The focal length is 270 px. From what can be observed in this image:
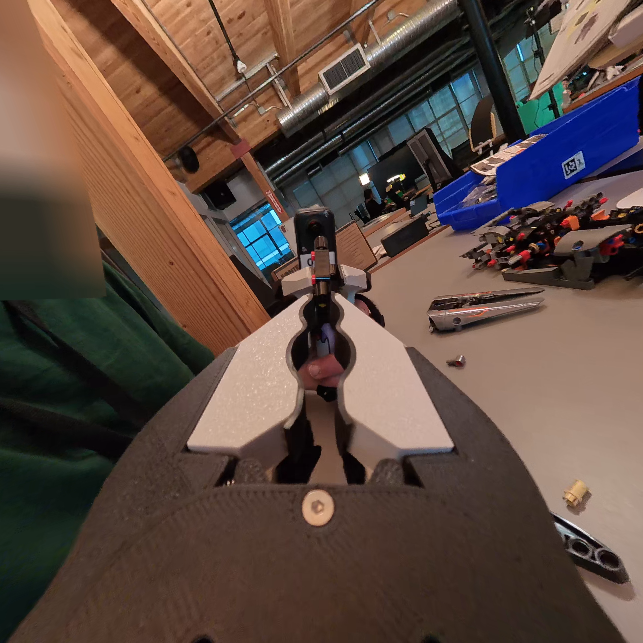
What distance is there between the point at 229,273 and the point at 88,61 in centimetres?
58.4

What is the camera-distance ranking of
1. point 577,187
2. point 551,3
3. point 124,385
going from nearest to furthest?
point 124,385 < point 577,187 < point 551,3

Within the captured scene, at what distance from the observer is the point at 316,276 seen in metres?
0.138

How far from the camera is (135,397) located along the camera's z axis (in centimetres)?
24.7

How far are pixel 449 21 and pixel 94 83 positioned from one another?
5793 mm

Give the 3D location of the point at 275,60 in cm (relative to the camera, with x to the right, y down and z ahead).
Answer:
(-67.5, -379.3, 392.4)

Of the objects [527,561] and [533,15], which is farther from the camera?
[533,15]

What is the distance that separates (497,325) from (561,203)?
0.355m

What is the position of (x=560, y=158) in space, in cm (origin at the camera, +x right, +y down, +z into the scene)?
(41.5, -28.4, 46.9)

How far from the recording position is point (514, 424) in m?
0.173

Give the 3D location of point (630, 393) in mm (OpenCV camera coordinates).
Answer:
(173, 40, 151)

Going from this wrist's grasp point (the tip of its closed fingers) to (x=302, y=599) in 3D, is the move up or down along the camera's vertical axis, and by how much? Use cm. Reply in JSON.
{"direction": "down", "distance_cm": 5.5}

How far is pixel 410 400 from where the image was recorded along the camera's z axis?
0.075 m

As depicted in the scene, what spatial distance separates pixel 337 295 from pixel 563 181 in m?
0.608

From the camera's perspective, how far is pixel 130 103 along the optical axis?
10.587 ft

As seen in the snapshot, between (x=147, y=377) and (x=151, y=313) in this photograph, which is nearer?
(x=147, y=377)

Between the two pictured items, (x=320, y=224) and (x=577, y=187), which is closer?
(x=320, y=224)

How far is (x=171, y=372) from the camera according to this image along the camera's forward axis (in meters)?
0.299

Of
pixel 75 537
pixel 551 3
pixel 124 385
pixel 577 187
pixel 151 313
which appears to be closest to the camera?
pixel 75 537

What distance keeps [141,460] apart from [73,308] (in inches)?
10.51

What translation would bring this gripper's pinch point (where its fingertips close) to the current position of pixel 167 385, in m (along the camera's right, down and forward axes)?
(-0.163, 0.082, 0.132)

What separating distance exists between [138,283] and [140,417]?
1.742 meters

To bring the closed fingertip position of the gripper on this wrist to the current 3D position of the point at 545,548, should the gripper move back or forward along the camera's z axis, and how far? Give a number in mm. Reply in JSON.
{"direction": "back", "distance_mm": 104}

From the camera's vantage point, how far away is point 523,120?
7.961 feet

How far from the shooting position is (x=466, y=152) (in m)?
4.165

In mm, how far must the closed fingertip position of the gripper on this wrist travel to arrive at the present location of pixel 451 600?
127

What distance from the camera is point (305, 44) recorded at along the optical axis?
3943 millimetres
